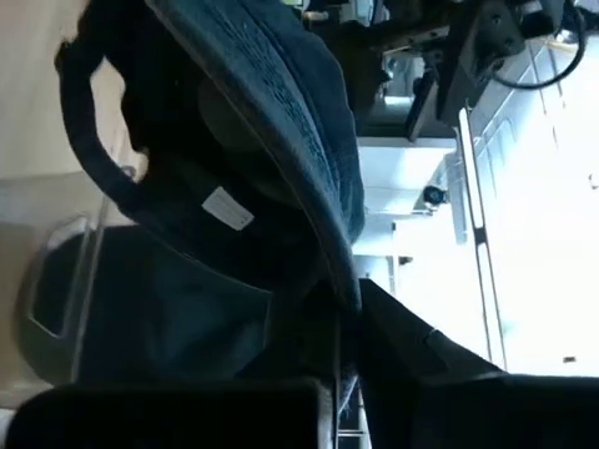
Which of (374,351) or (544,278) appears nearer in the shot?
(374,351)

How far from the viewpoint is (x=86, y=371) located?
32.4 cm

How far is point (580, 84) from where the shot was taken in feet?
10.283

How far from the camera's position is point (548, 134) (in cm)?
348.9

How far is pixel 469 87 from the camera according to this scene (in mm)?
273

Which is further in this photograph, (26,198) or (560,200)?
(560,200)

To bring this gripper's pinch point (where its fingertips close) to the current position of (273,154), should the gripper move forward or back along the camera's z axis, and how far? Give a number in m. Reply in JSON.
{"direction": "back", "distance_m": 0.031}

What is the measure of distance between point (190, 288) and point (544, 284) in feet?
12.543

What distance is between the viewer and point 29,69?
339 millimetres

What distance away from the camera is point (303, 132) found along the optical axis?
84 millimetres

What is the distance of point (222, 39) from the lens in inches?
2.91

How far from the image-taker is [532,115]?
146.35 inches

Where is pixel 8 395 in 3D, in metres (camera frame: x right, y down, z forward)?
(-0.229, 0.135, 0.319)

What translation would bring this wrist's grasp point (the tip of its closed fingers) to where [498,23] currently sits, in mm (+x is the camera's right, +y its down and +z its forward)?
(120, -154, 157)

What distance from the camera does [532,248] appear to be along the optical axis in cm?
359.2

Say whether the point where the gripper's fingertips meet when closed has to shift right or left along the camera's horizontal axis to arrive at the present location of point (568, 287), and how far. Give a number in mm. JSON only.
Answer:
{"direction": "right", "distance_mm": 2145}

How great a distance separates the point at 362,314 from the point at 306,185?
0.030m

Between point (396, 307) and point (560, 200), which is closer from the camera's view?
point (396, 307)

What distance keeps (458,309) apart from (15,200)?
4.260 metres

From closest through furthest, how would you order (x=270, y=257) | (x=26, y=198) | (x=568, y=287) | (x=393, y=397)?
(x=393, y=397), (x=270, y=257), (x=26, y=198), (x=568, y=287)

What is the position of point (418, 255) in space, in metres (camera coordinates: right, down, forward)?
(1.286, 0.329, 4.319)

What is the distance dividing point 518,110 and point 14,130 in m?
4.464

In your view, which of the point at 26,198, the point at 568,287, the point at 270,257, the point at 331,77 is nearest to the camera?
the point at 331,77

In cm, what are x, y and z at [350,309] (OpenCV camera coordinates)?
(1.1, 1.9, 8.9)

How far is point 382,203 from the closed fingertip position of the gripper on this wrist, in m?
4.578

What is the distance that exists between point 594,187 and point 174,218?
360.6cm

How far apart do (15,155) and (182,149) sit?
0.268 m
